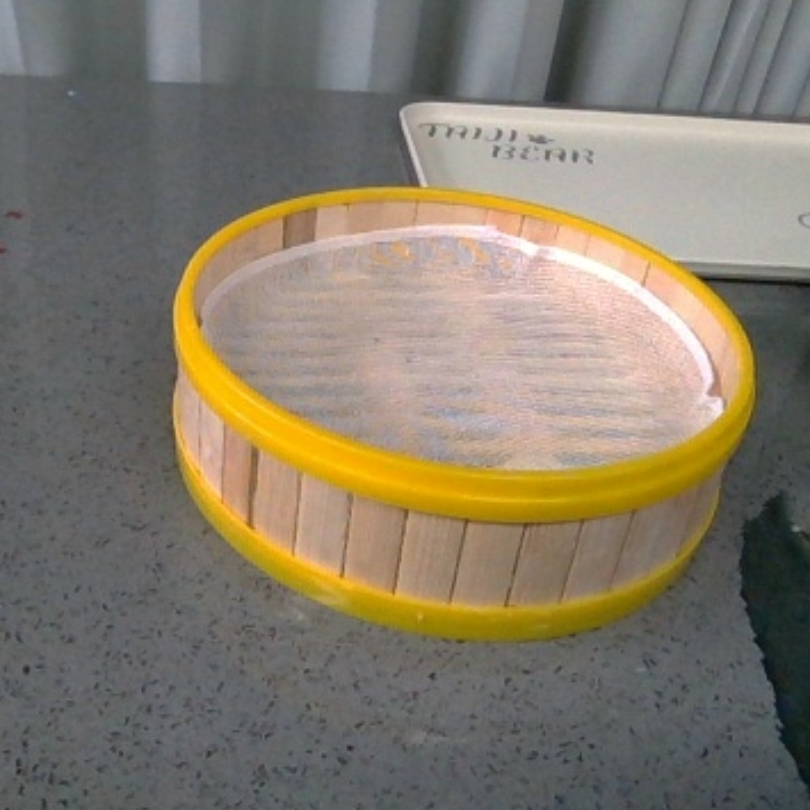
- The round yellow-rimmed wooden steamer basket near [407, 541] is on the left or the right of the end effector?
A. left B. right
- B
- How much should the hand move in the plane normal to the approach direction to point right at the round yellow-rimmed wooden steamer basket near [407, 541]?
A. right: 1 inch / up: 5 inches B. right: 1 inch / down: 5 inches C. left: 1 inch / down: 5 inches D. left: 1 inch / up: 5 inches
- B
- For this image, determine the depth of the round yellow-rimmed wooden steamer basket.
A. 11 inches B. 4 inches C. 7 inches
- A
